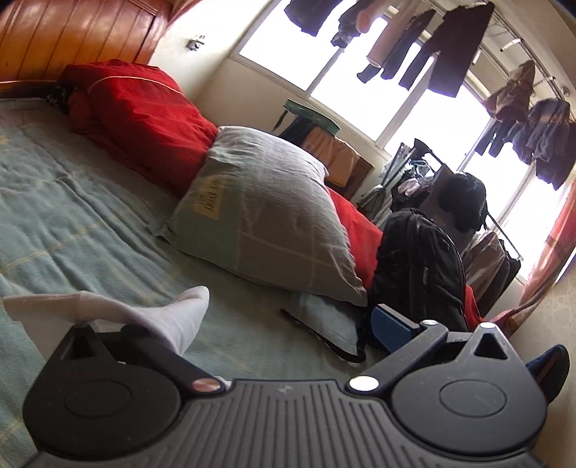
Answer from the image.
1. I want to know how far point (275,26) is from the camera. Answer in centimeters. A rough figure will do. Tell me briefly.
Point (275,26) sits 186 cm from the camera.
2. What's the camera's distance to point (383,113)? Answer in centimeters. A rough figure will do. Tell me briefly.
Point (383,113) is at a depth of 213 cm.
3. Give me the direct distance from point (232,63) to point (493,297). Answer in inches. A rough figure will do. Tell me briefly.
From point (232,63) to point (493,297) it is 116 in.
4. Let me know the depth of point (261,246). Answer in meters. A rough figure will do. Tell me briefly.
The camera sees point (261,246) at a depth of 0.51 m.
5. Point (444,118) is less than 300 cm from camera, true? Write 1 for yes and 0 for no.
1
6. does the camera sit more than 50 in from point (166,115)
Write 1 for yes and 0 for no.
0
